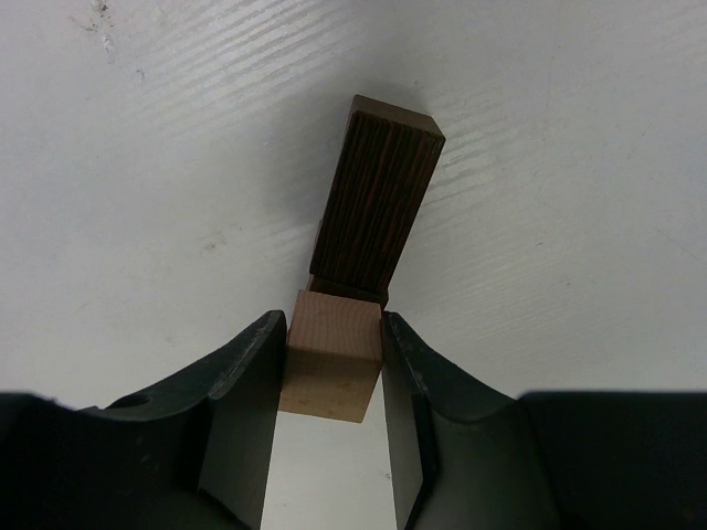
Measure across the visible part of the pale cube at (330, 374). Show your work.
Actual span ≈ 4.1 cm
Edges: (324, 418), (343, 298)
Span in the image = √((343 − 324)² + (418 − 298)²) = 121 px
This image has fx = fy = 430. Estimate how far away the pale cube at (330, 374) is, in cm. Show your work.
Depth = focal length × actual span ÷ span in the image = 430 × 4.1 ÷ 121 = 14.6 cm
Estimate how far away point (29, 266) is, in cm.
19.0
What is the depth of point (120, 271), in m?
0.190
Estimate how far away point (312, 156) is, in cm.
16.2
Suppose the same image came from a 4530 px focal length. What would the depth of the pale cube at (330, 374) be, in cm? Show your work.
Depth = focal length × actual span ÷ span in the image = 4530 × 4.1 ÷ 121 = 153.5 cm
